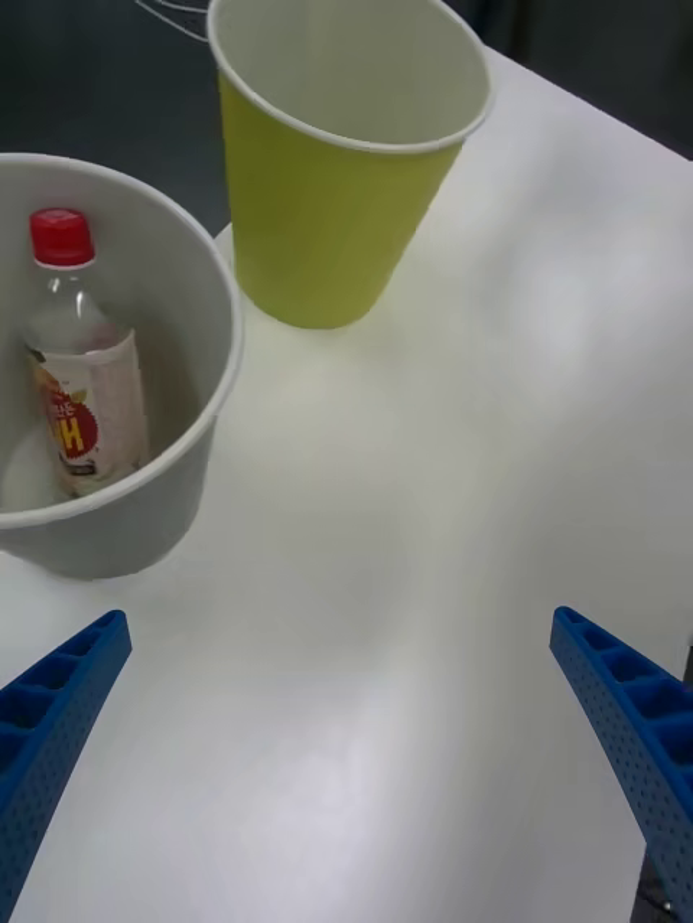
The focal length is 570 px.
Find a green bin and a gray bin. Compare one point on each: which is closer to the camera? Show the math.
Green bin: pixel (327, 218), depth: about 42.3 cm
Gray bin: pixel (130, 534), depth: about 33.4 cm
Comparison: 33.4 < 42.3
Closer to the camera: gray bin
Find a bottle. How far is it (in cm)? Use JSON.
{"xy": [84, 375], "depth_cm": 34.7}
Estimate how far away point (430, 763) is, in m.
0.436
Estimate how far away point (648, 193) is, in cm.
78.6
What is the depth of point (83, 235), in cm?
32.3
